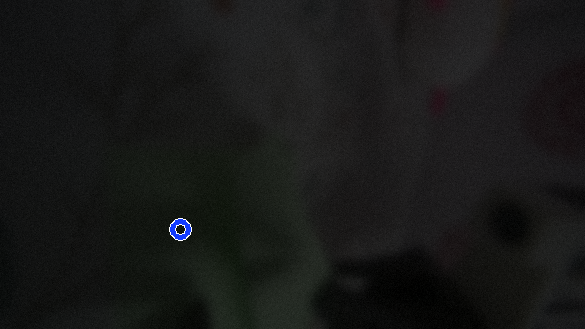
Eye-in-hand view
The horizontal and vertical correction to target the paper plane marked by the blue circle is 35 millimeters to the left and 34 millimeters up.
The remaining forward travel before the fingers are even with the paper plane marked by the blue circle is 10 millimeters.
